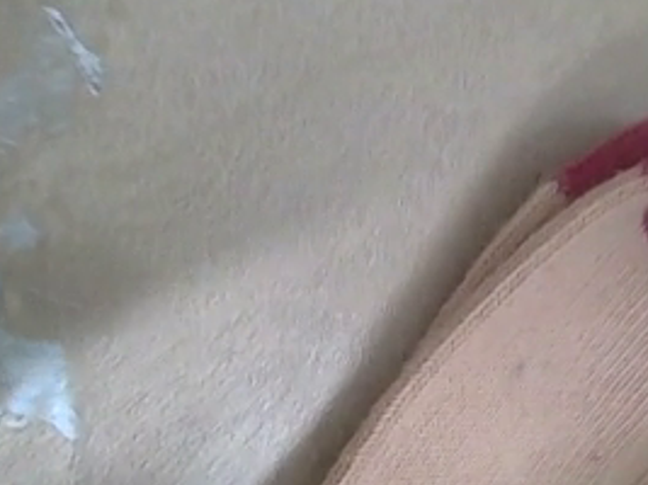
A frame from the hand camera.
I'd like to know which is nearer the camera: the beige sock near column 569, row 442 or the point at column 168, row 214.
[a] the point at column 168, row 214 [b] the beige sock near column 569, row 442
a

Checking: how far is the beige sock near column 569, row 442 from the point at column 192, row 255?
[a] 2.8 inches [b] 4.1 inches
a

What's the camera's distance to the point at column 285, row 234?
[a] 2.6 inches [b] 5.7 inches
b

What's the camera depth reading for the point at column 479, row 6?
[a] 3.9 inches [b] 6.2 inches
b

In this picture, how far from the camera is the point at column 544, row 221?
[a] 4.2 inches [b] 6.2 inches
b

Is the point at column 372, row 56 less than 3 inches away from where the picture was taken?
[a] No [b] Yes
a

